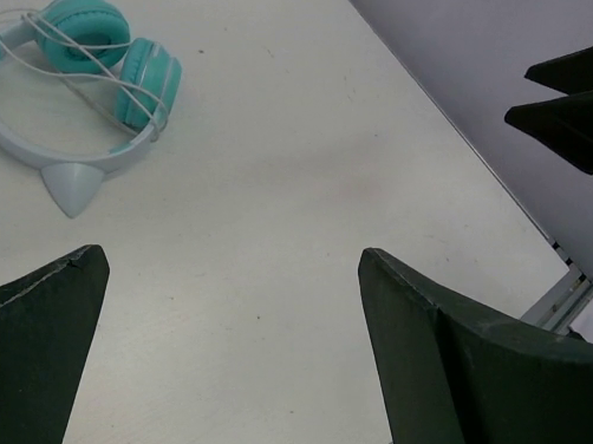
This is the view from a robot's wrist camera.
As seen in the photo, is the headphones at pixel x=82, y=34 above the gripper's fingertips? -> yes
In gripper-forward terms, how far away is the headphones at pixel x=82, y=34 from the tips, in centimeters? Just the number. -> 32.3
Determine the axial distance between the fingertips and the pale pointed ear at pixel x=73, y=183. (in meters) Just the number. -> 0.191
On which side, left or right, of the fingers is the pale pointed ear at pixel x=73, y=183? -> left
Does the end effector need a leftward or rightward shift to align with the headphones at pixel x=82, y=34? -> left
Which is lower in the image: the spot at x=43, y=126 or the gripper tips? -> the gripper tips
